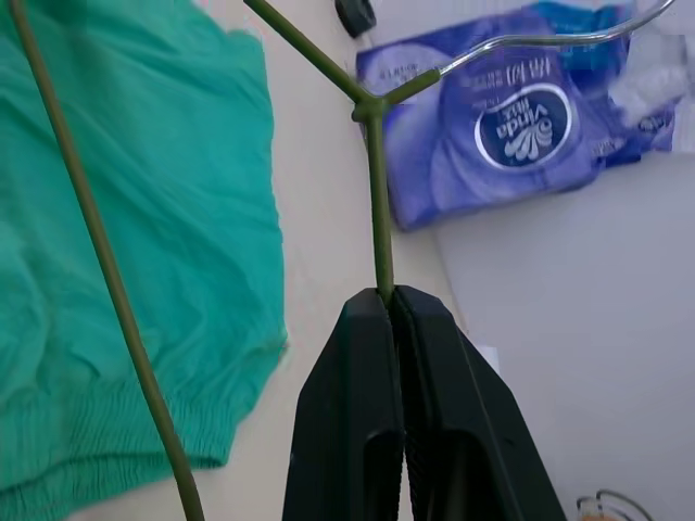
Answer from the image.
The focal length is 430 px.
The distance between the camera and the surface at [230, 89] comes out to 32.9 centimetres.
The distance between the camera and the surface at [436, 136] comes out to 53.5 centimetres.
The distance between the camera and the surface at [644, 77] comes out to 55.3 centimetres.
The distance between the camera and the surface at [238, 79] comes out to 33.7 centimetres.
